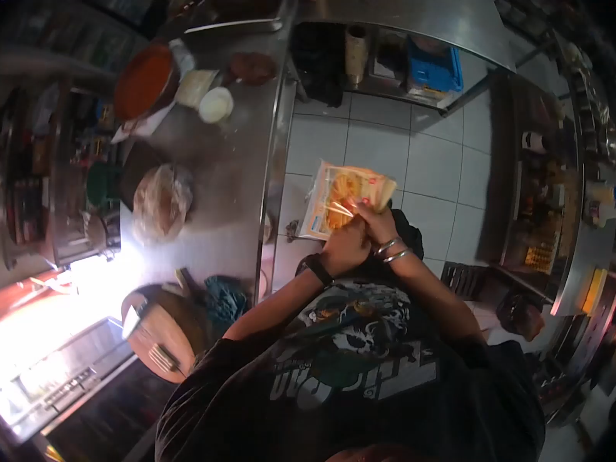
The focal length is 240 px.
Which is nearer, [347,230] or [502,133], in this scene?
[347,230]

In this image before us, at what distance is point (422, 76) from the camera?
0.954 metres

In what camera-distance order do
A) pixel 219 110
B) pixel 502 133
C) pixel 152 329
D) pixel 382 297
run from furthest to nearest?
1. pixel 502 133
2. pixel 152 329
3. pixel 219 110
4. pixel 382 297

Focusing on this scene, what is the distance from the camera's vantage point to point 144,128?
536 millimetres

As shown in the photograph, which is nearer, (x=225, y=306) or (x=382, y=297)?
(x=382, y=297)

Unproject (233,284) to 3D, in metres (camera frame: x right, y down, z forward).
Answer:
(-0.212, 0.152, 0.643)

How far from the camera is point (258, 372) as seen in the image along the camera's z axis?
0.239 metres

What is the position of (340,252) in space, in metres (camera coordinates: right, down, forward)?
(0.060, 0.040, 0.438)

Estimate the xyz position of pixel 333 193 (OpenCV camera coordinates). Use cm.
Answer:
(6.4, -9.2, 57.9)

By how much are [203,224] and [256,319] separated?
1.173ft

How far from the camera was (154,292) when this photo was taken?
0.641 m

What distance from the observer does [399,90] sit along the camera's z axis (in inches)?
43.05

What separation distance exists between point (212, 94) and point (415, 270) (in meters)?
0.643

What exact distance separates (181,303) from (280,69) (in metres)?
0.785

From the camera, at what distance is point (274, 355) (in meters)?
0.268

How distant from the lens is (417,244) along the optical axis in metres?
0.715

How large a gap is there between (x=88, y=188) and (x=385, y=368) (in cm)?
211.1

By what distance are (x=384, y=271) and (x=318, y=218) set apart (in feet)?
0.719

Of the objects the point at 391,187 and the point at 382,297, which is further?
the point at 391,187

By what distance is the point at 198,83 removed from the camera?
53.1 cm

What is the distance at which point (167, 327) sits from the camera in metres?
0.630

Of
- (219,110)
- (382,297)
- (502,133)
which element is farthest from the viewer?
(502,133)

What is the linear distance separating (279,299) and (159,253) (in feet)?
1.718
